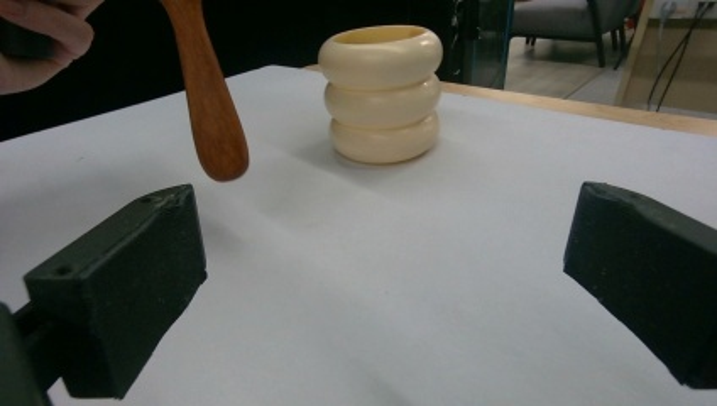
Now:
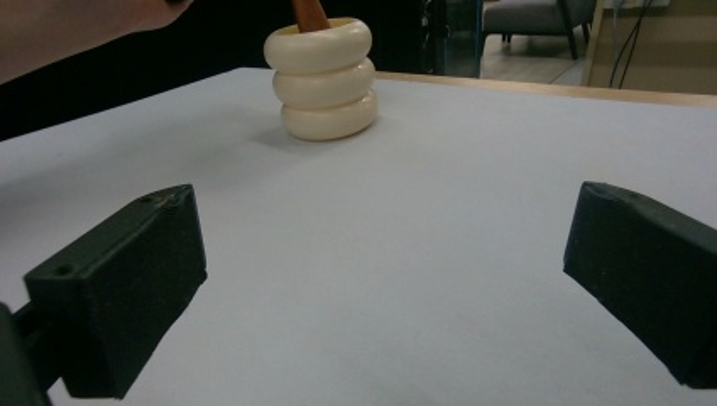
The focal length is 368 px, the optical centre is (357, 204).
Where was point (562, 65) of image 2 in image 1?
[588, 72]
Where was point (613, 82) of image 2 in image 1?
[652, 96]
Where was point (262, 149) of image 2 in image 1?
[307, 169]
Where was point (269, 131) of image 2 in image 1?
[311, 146]
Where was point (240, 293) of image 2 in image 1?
[305, 376]
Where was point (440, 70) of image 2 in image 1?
[467, 72]
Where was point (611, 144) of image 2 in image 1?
out of view
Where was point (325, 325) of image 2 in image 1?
out of view
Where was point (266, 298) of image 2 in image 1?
[338, 387]
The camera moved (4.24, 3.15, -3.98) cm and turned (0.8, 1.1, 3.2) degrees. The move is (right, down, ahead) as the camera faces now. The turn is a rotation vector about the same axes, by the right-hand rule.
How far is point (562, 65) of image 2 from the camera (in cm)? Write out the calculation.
Match in image 1: (588, 72)
Lens distortion: small
Corrected for the turn = (588, 72) rotated by (-0.8, -1.1, -3.2) degrees = (570, 67)
Shift in x = 570 - 562 = 8 px, too small to triangulate
Estimated depth: about 281.5 cm
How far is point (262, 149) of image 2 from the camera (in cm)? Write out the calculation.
Match in image 1: (307, 169)
Lens distortion: small
Corrected for the turn = (307, 169) rotated by (-0.8, -1.1, -3.2) degrees = (298, 177)
Shift in x = 298 - 262 = 36 px
Pixels from centre = 298 - 357 = -59 px
Depth = (focal length * move right - pixels from centre * move ahead) / shift = (368 * 4.24 - (-59) * (-3.98)) / 36 = (1560.32 - 234.82) / 36 = 1325.5 / 36 = 36.8 cm
